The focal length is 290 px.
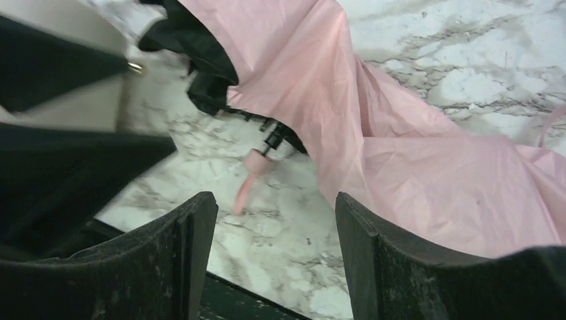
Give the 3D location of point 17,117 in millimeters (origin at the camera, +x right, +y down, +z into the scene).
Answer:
(-171, -29, 182)

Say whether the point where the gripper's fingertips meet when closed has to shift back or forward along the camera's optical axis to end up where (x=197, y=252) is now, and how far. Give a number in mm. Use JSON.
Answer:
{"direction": "back", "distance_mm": 32}

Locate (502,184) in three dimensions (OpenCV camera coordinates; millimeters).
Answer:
(188, 19, 246)

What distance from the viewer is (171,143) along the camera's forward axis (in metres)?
0.15

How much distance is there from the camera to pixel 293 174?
396 millimetres

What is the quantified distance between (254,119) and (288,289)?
240 millimetres

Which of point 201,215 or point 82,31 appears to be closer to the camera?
point 201,215

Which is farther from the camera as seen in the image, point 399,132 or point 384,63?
point 384,63

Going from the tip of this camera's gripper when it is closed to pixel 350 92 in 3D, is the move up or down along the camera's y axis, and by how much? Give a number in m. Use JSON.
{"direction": "up", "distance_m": 0.073}

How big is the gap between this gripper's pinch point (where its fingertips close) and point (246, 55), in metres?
0.13

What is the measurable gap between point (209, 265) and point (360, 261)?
0.37m

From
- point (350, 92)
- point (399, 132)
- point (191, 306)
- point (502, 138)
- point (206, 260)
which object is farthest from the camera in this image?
point (399, 132)

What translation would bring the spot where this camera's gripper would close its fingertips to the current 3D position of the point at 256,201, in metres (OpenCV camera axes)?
(-0.034, 0.037, 0.259)

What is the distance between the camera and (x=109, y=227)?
482 millimetres

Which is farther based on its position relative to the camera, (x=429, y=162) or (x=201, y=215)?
(x=429, y=162)

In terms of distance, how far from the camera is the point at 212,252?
0.42m

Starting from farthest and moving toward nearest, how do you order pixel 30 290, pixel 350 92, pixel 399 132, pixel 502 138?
pixel 399 132, pixel 502 138, pixel 350 92, pixel 30 290

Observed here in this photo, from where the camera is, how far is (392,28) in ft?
1.24

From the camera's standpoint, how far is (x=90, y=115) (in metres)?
0.39

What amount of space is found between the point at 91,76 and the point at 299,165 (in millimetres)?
262

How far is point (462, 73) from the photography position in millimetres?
347

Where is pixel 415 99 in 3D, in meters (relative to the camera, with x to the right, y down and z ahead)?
(0.138, -0.066, 0.304)

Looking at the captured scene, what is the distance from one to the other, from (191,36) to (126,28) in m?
0.34

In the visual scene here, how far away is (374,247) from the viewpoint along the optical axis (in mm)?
84

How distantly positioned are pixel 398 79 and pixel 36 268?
39.2 cm

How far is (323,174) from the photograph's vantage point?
220 millimetres

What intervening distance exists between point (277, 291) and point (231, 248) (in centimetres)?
8.7
